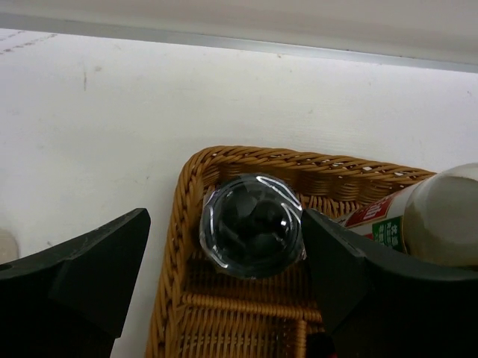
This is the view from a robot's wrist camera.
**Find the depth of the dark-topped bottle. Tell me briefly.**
Maybe 6.4 in.

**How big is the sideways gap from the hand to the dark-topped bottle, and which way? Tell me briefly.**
I'd say 0.6 in to the right.

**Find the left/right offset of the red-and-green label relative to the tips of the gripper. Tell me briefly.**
Just about 3.2 in to the right.

